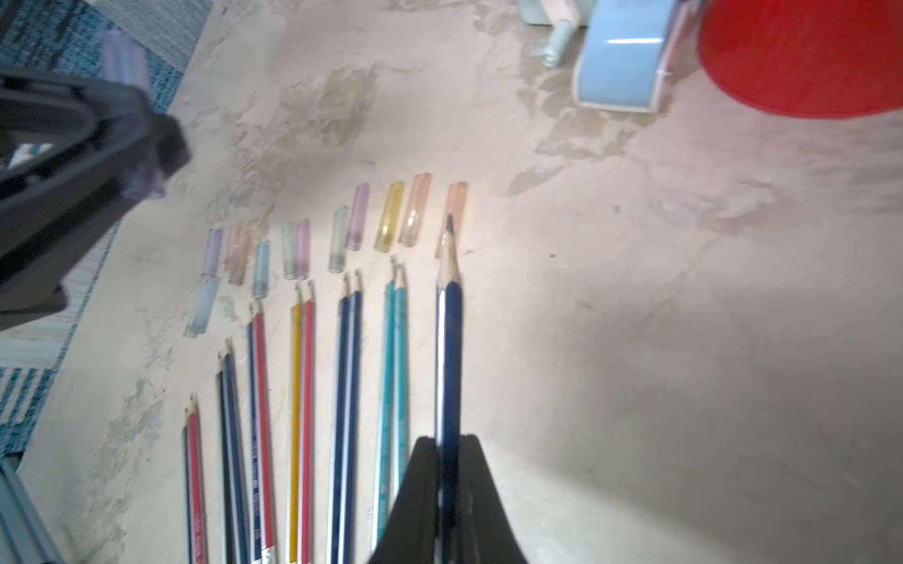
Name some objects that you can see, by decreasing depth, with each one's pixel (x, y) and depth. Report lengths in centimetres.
- translucent plastic pencil cap: [303, 227], 27.1 cm
- translucent plastic pencil cap: [356, 226], 24.4 cm
- translucent plastic pencil cap: [337, 258], 24.1 cm
- red pencil: [309, 307], 23.9 cm
- red pencil: [200, 544], 22.8 cm
- translucent plastic pencil cap: [386, 228], 22.6 cm
- translucent plastic pencil cap: [412, 220], 22.2 cm
- red pencil: [265, 470], 21.8 cm
- translucent plastic pencil cap: [457, 193], 21.3 cm
- yellow pencil: [292, 489], 20.3 cm
- teal pencil: [400, 453], 17.9 cm
- teal pencil: [381, 488], 17.8 cm
- light blue pencil sharpener: [628, 49], 14.2 cm

